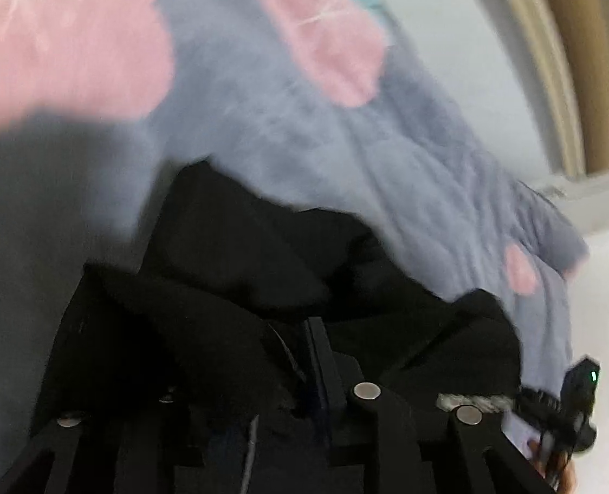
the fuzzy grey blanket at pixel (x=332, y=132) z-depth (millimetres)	272
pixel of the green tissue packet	Not in this picture
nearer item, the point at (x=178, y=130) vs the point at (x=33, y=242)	point at (x=33, y=242)
